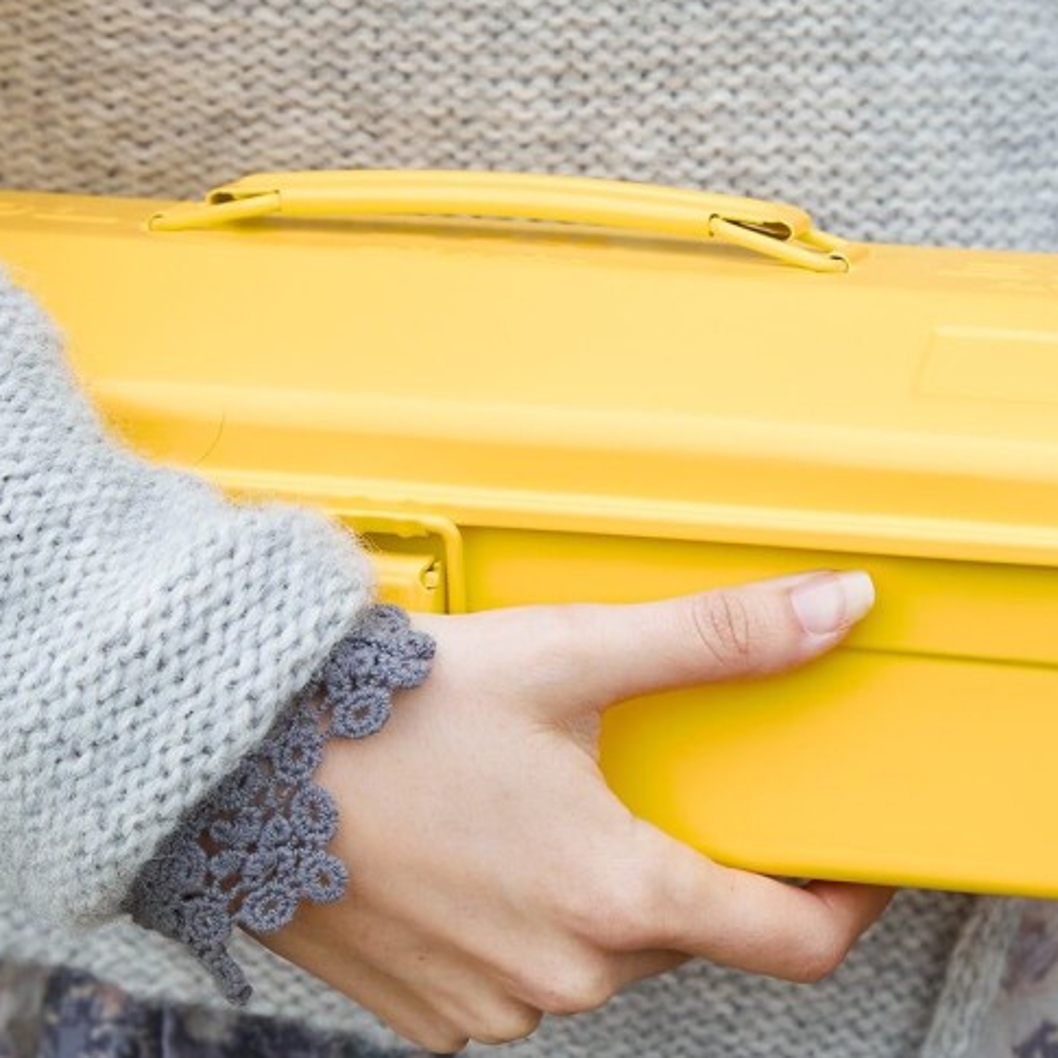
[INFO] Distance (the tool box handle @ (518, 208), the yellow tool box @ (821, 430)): 0.104 m.
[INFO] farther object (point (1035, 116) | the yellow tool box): Point (1035, 116).
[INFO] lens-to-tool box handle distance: 1.020 m.
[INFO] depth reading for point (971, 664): 0.967 m.
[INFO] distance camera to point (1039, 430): 0.951 m.
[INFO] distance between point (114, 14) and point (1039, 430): 0.269 m.
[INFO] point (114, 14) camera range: 1.077 m.
